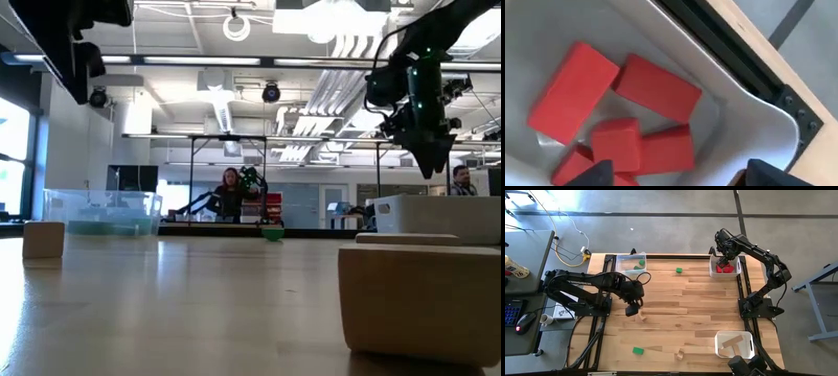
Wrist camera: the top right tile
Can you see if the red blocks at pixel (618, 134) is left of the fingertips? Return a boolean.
True

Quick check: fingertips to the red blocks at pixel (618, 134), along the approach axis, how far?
9.6 centimeters from the fingertips.

